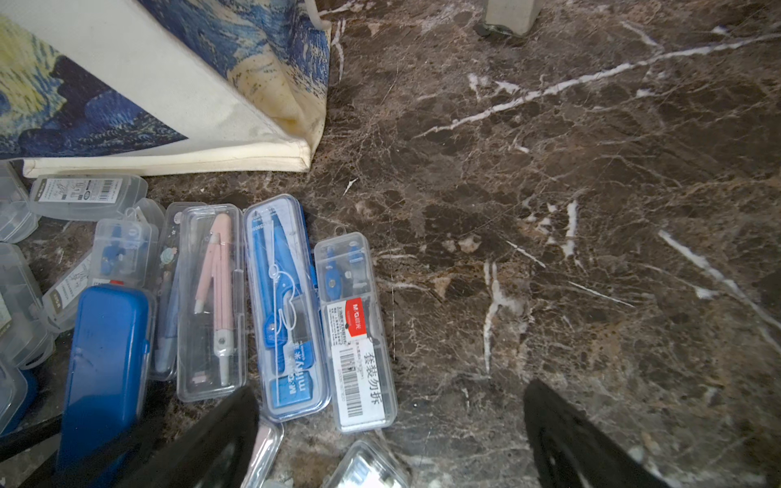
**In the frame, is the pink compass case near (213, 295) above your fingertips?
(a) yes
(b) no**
a

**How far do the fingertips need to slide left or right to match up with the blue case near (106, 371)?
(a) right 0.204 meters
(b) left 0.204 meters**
b

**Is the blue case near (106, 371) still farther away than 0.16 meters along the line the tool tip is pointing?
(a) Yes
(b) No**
b

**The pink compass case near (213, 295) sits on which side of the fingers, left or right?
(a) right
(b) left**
b

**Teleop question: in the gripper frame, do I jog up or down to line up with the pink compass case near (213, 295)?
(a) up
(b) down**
b

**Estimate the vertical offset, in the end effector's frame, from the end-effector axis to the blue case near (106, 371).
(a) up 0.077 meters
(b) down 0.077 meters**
b

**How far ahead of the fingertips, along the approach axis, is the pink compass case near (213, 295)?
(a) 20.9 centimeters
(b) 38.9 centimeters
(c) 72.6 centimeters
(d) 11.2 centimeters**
d

